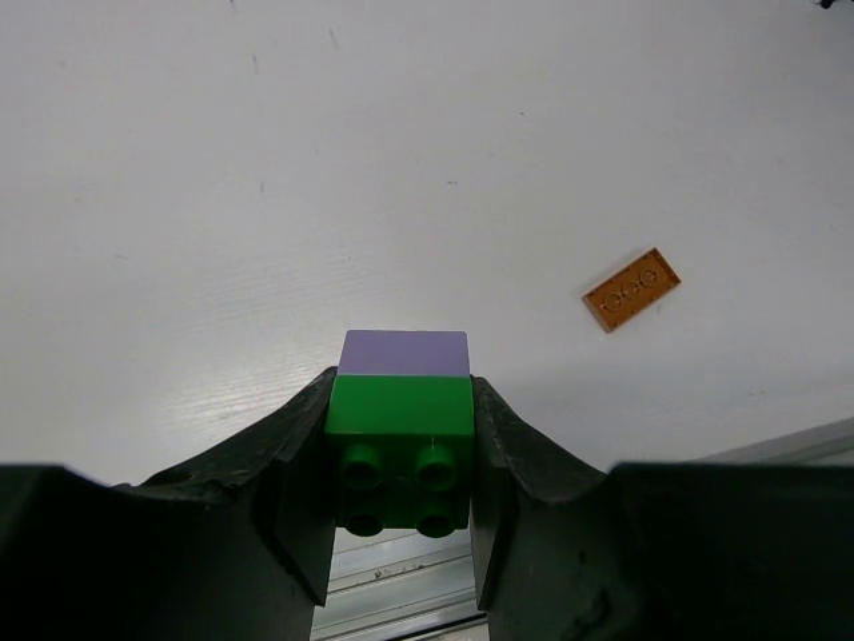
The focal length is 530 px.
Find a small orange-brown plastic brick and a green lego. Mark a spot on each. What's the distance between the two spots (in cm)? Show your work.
Small orange-brown plastic brick: at (647, 279), depth ≈ 37.6 cm
Green lego: at (398, 430), depth ≈ 10.8 cm
Gap in the image plane ≈ 17.4 cm
Depth gap = 37.6 - 10.8 = 26.8 cm
Total distance = √(gap in the image plane² + depth gap²) = √(17.4² + 26.8²) = 32.0 cm
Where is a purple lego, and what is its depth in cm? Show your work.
Position in the image: (375, 353)
Opposite edges: (342, 352), (467, 354)
Size in pixels = √((467 - 342)² + (354 - 352)²) = 125 px
Real size ≈ 3.1 cm
Distance from the camera = focal length × real size / size in pixels = 530 × 3.1 / 125 = 13.1 cm
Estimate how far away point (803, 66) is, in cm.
40.4
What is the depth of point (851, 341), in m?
0.375
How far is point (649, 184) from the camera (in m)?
0.392
